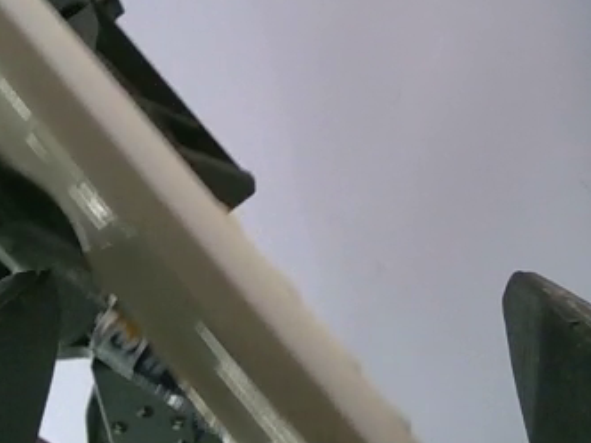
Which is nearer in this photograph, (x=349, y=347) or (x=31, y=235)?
(x=31, y=235)

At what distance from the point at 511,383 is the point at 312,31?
377 mm

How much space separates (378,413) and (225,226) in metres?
0.035

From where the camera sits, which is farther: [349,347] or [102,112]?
[349,347]

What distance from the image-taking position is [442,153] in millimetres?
677

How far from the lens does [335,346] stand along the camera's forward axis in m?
0.115

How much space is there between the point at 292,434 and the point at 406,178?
58.7cm

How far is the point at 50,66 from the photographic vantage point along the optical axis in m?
0.120

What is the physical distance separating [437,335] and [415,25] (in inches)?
11.19

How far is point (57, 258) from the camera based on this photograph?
0.140 metres

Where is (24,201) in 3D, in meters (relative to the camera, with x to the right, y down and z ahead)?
(-0.046, -0.003, 0.131)

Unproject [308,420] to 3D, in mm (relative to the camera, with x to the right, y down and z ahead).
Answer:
(2, 28, 110)

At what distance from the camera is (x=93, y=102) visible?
0.119m

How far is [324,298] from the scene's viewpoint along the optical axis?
718 millimetres

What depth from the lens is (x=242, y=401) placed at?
0.376 ft

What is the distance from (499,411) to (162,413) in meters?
0.508

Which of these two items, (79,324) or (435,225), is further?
(435,225)

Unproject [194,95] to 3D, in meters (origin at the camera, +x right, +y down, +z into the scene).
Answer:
(-0.088, -0.111, 0.672)

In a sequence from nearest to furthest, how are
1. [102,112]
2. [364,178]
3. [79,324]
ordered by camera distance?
[102,112] < [79,324] < [364,178]

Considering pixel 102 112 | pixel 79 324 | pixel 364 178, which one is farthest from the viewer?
pixel 364 178

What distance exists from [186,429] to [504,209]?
17.72 inches

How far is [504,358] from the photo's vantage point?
0.728m

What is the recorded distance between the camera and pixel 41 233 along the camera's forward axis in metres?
0.134
